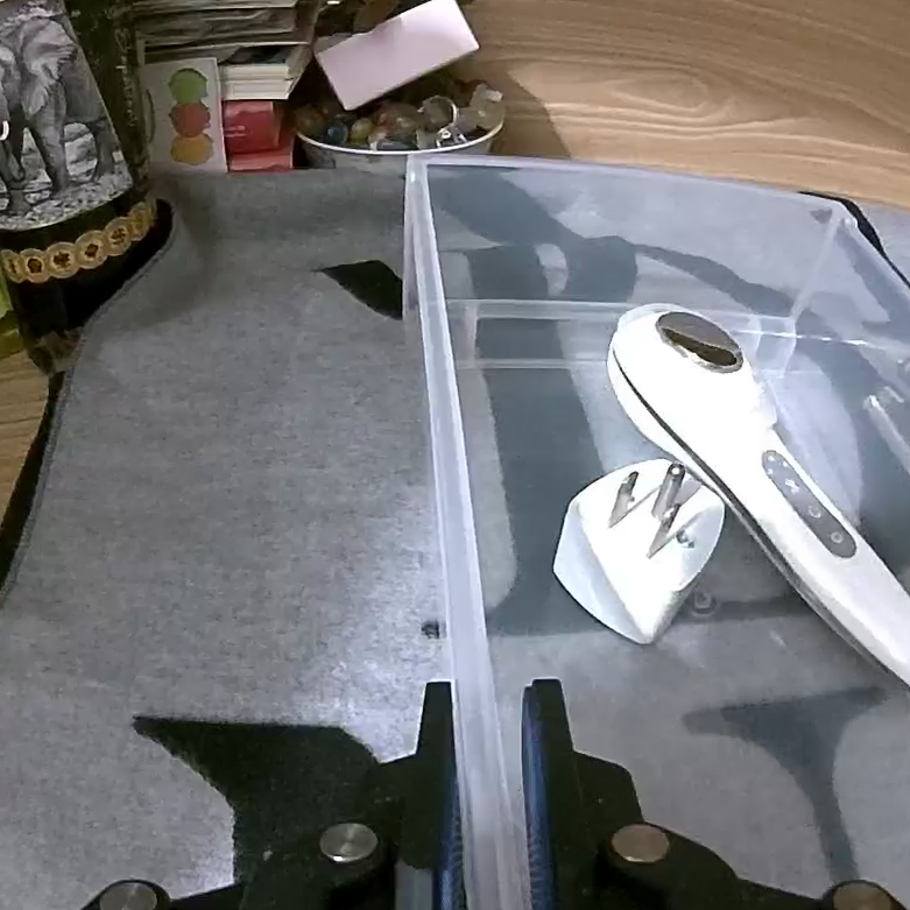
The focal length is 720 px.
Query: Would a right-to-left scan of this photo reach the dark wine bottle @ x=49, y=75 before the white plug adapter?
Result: no
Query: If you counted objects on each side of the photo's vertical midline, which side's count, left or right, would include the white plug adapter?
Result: right
